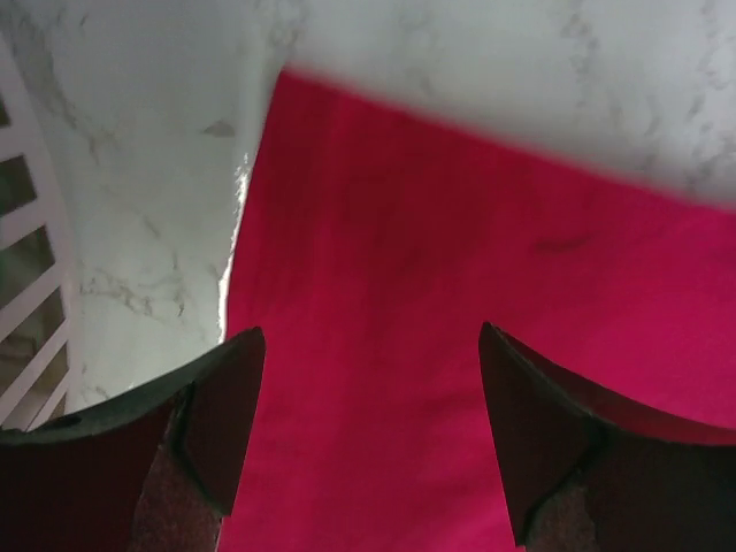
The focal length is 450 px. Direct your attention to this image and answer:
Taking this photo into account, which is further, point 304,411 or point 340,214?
point 304,411

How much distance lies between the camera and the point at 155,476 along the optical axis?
0.075 meters

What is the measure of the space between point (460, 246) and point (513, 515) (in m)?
0.102

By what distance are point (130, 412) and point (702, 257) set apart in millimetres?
222

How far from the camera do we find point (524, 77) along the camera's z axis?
0.525 ft

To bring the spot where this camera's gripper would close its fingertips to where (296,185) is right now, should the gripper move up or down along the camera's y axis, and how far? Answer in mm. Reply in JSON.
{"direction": "up", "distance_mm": 53}

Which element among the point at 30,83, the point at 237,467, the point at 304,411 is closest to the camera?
the point at 237,467

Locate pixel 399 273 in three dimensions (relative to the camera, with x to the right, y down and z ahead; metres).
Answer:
(0.010, -0.002, 0.187)

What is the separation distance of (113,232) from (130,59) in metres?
0.063

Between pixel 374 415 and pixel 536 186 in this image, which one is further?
pixel 374 415

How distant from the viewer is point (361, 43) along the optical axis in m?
0.152

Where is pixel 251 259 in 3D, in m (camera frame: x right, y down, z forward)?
(-0.049, -0.007, 0.180)

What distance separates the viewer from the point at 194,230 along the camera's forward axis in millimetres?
174

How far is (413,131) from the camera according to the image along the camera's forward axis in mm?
165

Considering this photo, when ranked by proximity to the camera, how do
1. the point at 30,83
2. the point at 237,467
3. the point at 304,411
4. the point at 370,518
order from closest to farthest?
the point at 237,467
the point at 30,83
the point at 304,411
the point at 370,518

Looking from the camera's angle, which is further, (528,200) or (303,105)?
(528,200)

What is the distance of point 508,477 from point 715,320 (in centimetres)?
16.0

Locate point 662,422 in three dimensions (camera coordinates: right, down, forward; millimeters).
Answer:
(46, 23, 71)

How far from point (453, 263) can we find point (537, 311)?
0.150 feet

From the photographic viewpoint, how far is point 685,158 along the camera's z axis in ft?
0.581

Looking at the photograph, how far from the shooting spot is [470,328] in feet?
0.654

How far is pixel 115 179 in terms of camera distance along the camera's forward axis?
0.164 m

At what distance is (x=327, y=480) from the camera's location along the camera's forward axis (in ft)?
0.739

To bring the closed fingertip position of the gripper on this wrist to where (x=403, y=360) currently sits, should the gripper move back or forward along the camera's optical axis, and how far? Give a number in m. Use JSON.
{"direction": "forward", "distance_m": 0.054}

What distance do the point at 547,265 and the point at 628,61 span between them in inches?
3.17

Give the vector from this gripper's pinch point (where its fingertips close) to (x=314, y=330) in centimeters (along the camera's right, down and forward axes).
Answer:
(-2.4, 0.4, 4.5)

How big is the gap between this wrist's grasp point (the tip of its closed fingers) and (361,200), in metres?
0.054
